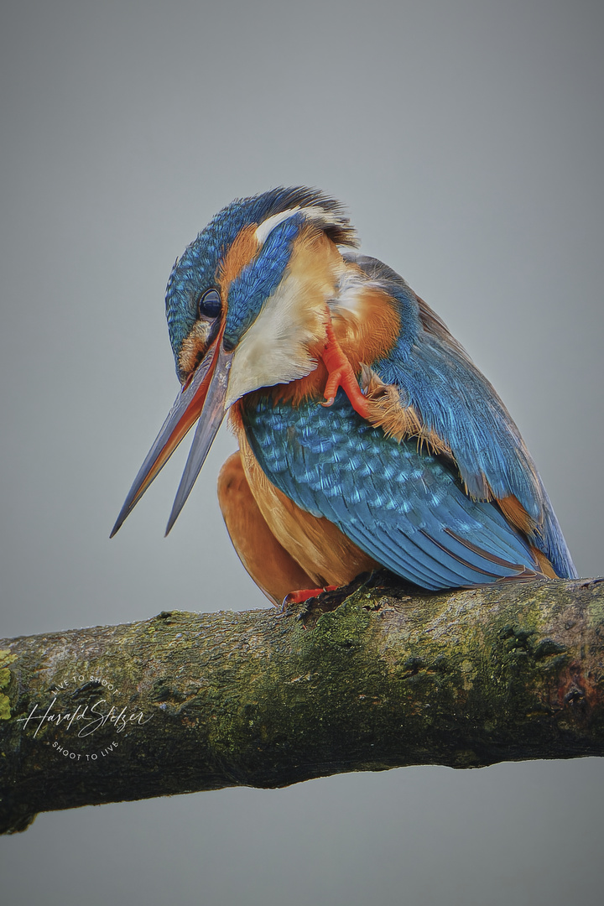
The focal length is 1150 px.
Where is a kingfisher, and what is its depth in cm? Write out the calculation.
Location: (340, 415)
Edges: (191, 245), (492, 581)
Apparent size = sqrt((492 - 191)**2 + (581 - 245)**2) = 451 px
Physical size ~ 8.0 cm
Depth = focal length * physical size / apparent size = 1150 * 8.0 / 451 = 20.4 cm
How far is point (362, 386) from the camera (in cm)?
20.1
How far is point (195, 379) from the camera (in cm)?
21.1
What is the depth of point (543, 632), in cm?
16.3
